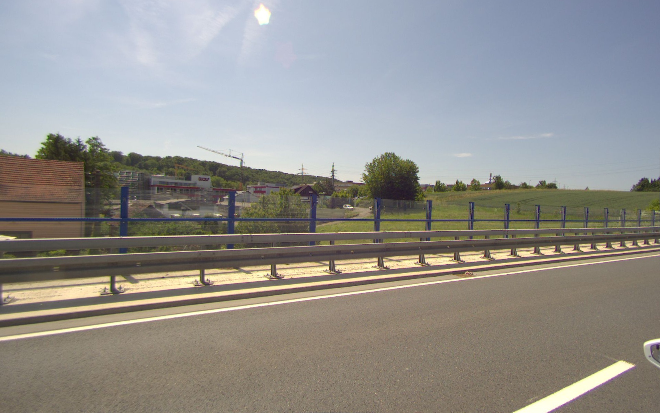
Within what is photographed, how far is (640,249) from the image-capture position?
13628 millimetres

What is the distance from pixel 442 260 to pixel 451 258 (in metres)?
0.40

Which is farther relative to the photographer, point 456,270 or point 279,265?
point 456,270

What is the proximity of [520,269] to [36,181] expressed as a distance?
5505cm

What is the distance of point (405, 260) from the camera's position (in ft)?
27.7

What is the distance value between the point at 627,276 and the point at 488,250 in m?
3.54

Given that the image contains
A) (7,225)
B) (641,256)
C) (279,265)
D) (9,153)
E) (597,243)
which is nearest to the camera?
(279,265)

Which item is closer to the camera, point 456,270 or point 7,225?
point 456,270

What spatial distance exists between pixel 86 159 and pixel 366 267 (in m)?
65.2

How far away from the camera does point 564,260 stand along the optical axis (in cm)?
1022

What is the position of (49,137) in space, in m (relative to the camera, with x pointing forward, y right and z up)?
(53.77, -44.92, 10.88)

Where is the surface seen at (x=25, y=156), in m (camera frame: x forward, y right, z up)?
(44.39, -40.23, 6.64)

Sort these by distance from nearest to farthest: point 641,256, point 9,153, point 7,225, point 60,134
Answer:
point 641,256
point 7,225
point 9,153
point 60,134

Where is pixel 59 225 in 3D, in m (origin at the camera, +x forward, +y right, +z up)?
(43.60, -35.20, -2.07)

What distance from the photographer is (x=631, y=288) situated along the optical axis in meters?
6.56

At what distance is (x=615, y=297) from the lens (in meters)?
5.88

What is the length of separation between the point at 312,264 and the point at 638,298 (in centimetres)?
598

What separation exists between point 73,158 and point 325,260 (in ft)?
206

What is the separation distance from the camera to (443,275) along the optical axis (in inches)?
290

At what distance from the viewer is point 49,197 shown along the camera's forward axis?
42770 mm

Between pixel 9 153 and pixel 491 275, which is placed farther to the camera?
pixel 9 153

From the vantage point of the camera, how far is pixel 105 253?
4.98 meters

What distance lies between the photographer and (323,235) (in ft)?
23.6
